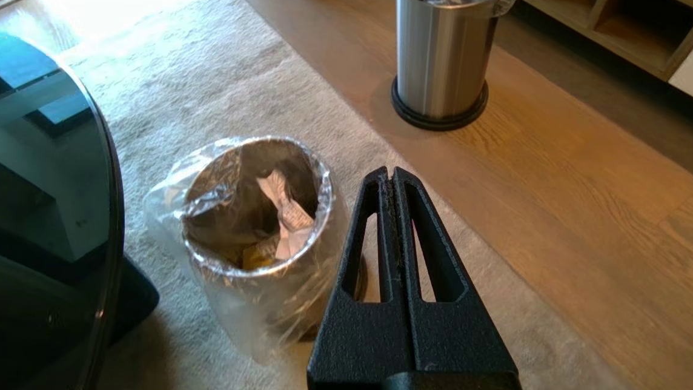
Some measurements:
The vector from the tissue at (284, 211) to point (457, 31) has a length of 43.0 centimeters.
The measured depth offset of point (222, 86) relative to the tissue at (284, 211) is 46.0 centimeters.
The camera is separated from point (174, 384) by 66.4 centimeters.
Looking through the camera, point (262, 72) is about 105.4 centimeters away.
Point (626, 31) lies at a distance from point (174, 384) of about 110.0 centimeters.
